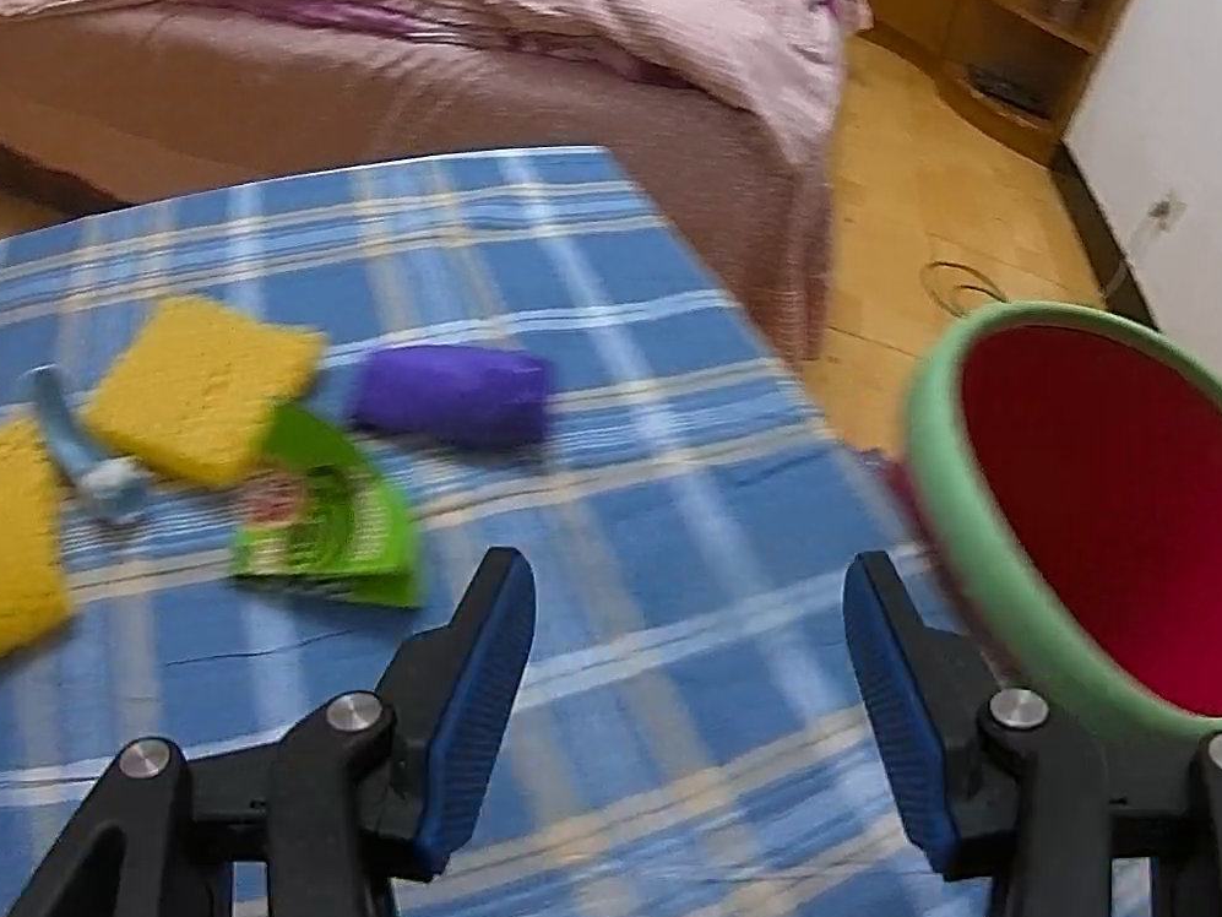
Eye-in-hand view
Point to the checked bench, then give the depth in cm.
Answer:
<582, 910>, 15.7 cm
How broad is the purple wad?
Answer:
3.6 cm
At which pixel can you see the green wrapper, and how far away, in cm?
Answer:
<329, 524>, 21.4 cm
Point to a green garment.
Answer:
not in the image
